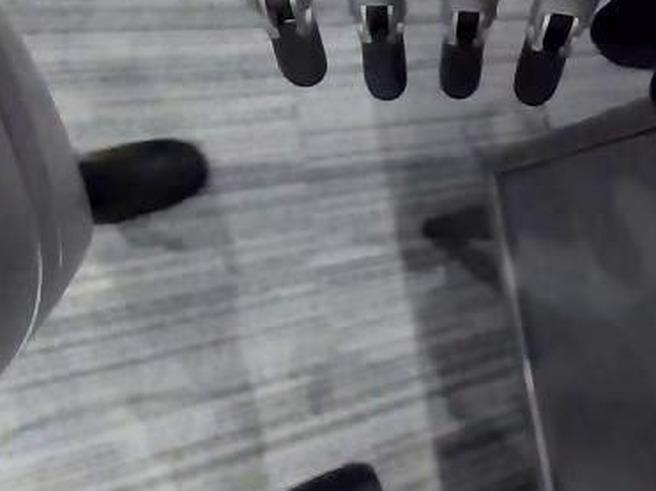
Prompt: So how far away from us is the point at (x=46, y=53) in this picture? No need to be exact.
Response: The depth is 0.60 m.

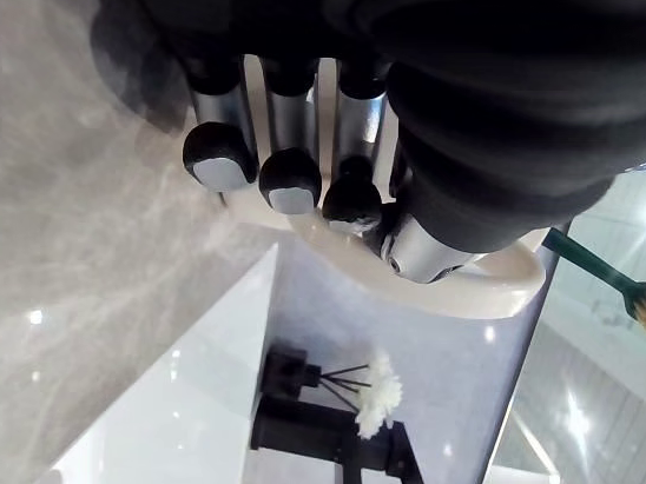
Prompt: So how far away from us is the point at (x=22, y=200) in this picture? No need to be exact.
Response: The depth is 0.08 m.

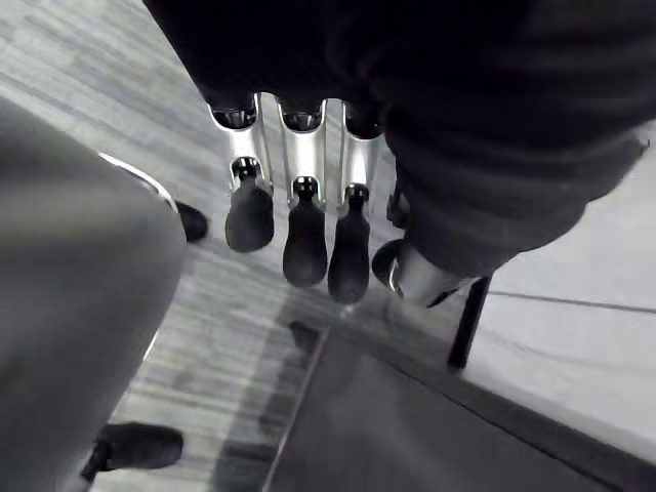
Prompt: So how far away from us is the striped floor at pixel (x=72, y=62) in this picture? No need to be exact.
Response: The depth is 0.55 m.

